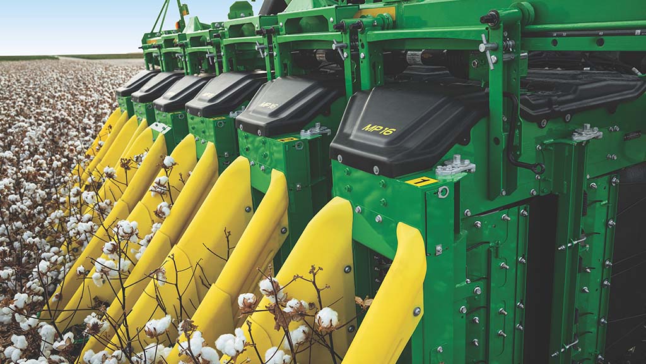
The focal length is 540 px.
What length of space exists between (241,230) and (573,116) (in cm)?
251

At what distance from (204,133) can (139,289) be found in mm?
1488

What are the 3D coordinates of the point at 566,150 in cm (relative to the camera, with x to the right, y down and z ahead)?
(130, -17, 286)

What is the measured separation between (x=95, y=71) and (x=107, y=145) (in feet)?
71.3

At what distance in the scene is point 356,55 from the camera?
11.2 ft

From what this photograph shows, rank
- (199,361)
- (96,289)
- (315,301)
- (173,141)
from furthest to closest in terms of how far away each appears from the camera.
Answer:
(173,141) → (96,289) → (315,301) → (199,361)

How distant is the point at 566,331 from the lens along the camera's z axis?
322 cm

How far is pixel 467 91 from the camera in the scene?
282 cm

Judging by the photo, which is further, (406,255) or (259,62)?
(259,62)

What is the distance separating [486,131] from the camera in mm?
2654

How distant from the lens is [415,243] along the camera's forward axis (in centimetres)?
241

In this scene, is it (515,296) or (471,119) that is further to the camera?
(515,296)

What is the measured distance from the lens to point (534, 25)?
8.43 feet

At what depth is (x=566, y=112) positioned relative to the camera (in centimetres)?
284

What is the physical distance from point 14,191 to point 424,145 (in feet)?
19.2

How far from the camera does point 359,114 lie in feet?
9.86

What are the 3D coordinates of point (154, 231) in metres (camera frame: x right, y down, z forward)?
(-1.48, 0.43, 4.69)

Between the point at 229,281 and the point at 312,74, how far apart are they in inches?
69.0

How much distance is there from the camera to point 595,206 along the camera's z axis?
3168mm

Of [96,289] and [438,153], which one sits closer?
[438,153]

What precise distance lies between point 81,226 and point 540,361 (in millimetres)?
3776

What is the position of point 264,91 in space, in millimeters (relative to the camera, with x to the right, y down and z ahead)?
(-462, -708, 4191)

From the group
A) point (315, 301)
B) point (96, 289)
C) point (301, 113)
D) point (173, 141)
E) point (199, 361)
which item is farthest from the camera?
point (173, 141)
